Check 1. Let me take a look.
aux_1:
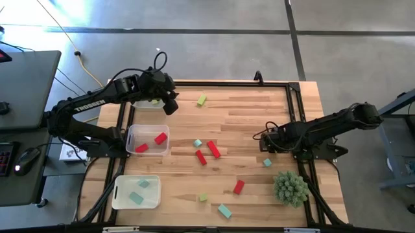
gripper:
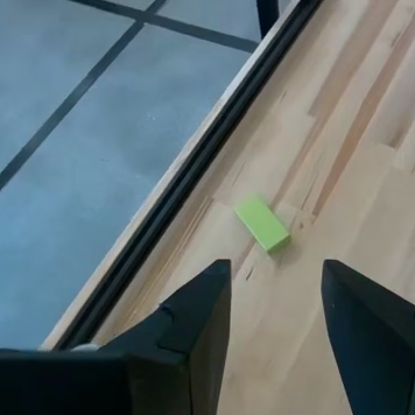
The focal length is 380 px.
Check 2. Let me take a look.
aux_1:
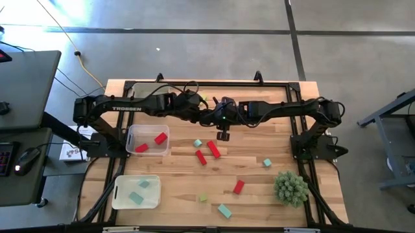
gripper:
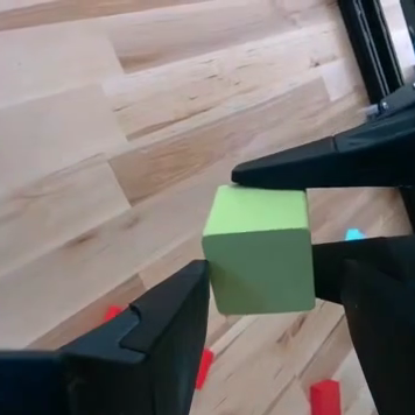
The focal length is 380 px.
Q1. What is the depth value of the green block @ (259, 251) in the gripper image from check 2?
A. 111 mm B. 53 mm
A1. A

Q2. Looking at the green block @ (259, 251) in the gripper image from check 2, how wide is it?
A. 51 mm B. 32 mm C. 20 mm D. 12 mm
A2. B

